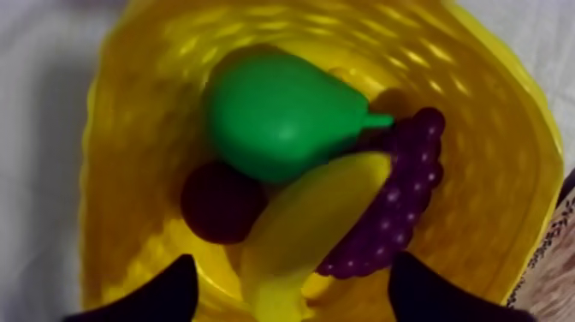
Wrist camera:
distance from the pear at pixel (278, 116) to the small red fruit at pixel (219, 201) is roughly 6.3 cm
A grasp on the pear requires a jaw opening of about 7.3 cm.
